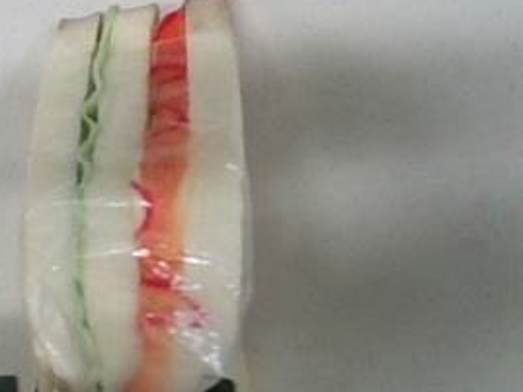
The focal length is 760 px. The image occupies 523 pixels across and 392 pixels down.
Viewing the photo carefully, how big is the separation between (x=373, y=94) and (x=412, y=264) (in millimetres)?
52

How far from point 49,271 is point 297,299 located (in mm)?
98

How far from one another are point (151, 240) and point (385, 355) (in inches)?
4.47

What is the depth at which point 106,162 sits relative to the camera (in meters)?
0.155

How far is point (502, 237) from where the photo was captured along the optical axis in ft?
0.755

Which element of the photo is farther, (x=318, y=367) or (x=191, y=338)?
(x=318, y=367)

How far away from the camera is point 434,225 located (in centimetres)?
22.7

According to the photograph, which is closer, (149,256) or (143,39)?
(149,256)

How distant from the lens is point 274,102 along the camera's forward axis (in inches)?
8.35

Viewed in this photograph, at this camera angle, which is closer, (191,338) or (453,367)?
(191,338)

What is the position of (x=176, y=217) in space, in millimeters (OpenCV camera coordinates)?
(-17, 4, 150)

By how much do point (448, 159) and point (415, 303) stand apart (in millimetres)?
45

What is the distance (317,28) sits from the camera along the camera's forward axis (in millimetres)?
208

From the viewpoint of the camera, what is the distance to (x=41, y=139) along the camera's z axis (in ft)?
0.527

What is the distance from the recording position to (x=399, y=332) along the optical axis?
23.6 cm

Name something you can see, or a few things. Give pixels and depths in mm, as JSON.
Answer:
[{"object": "tray", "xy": [475, 45], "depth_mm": 214}]

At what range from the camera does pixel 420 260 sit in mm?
230

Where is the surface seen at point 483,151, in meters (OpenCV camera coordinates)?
(0.062, -0.013, 0.222)
